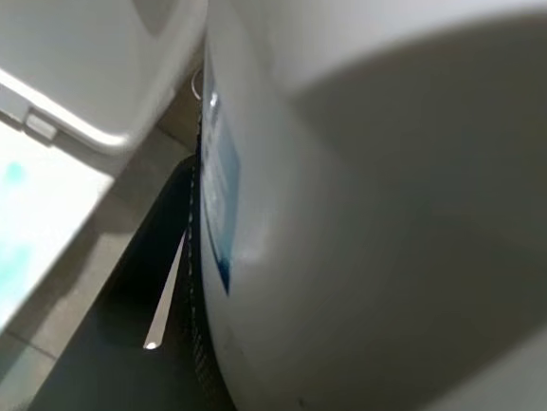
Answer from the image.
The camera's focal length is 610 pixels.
The camera is separated from the surface at (x=145, y=56) by 0.326 metres.
The direct distance between the surface at (x=69, y=230) and the surface at (x=55, y=100) works out to 0.083 metres.
Relative to the camera, the surface at (x=55, y=100) sits at a depth of 0.366 metres.
Looking at the surface at (x=69, y=230) and the surface at (x=48, y=38), the camera sits closer to the surface at (x=48, y=38).
The image puts the surface at (x=55, y=66) at a depth of 0.345 metres.
Measured from the camera, the surface at (x=152, y=22) is 0.307 metres away.
